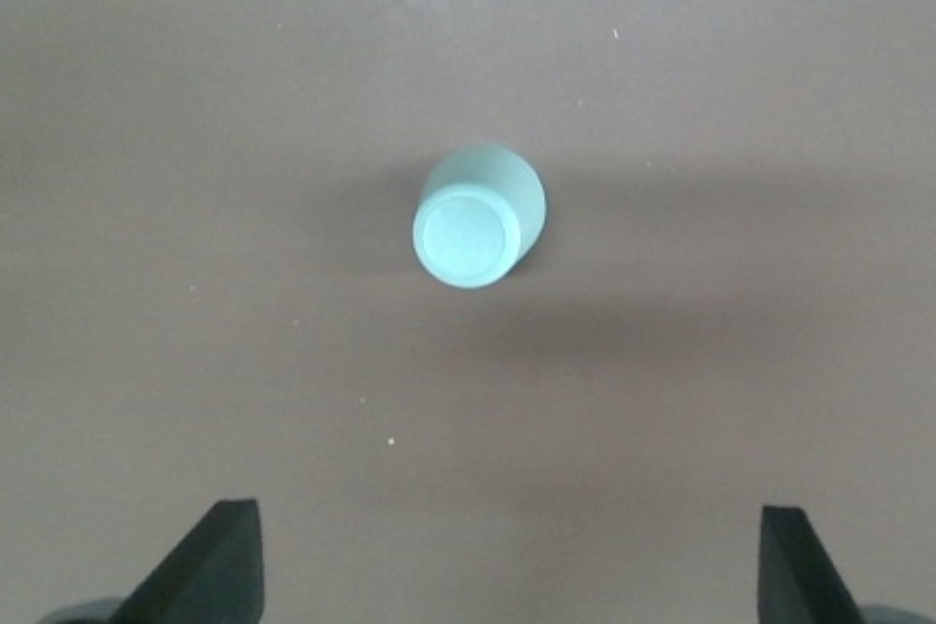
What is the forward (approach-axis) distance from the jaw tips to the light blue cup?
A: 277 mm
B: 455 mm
A
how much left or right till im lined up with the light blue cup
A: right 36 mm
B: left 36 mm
B
